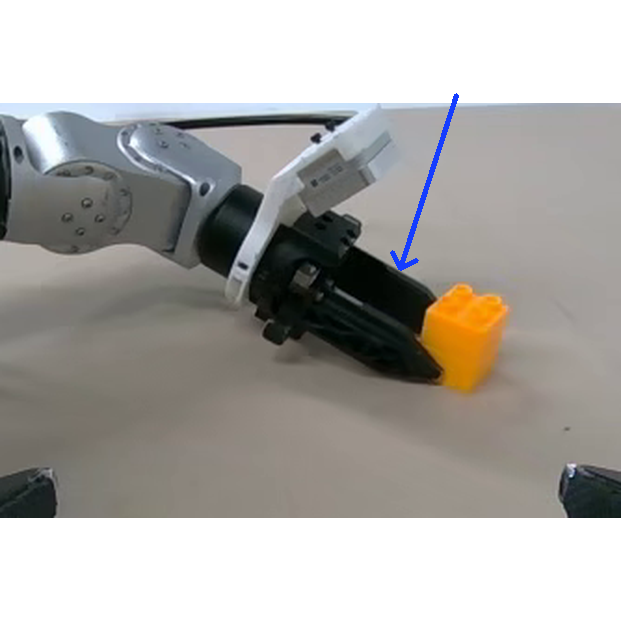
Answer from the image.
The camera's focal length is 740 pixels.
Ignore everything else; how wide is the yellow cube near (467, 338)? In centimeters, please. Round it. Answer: 4 cm.
